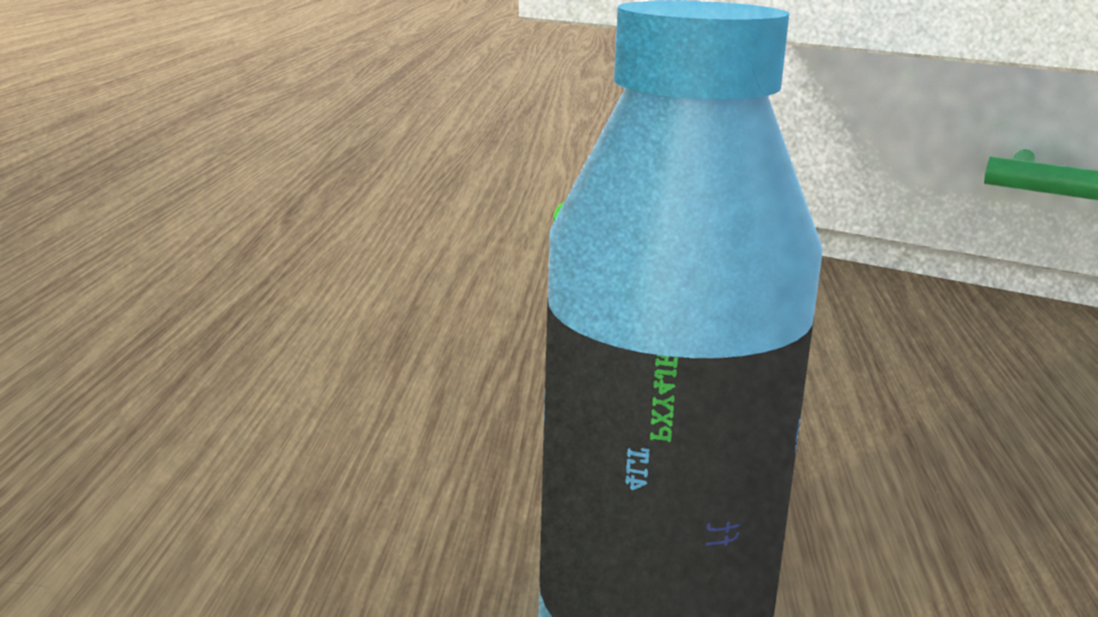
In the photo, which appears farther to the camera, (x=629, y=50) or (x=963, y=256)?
(x=963, y=256)

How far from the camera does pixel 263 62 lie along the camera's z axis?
0.964m

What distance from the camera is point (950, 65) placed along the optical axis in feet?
1.389

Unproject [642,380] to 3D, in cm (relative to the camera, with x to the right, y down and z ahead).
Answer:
(1.7, 1.3, 18.2)

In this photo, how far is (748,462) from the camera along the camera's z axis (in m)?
0.190

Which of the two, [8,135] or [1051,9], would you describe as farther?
[8,135]

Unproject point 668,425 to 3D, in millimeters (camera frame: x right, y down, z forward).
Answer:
(21, 21, 184)

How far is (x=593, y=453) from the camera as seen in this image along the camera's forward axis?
193mm

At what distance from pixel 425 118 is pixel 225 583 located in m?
0.544

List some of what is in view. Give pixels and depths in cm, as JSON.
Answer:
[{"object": "bottle", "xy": [678, 329], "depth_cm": 17.7}]

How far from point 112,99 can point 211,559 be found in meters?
0.623

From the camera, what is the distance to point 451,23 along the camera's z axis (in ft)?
4.210

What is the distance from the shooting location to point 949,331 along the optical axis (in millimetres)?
407

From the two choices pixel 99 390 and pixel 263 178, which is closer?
pixel 99 390

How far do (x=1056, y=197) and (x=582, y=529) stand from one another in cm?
30.8

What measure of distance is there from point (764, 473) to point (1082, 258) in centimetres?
29.3

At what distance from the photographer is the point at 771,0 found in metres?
0.257

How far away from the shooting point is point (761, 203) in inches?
6.98
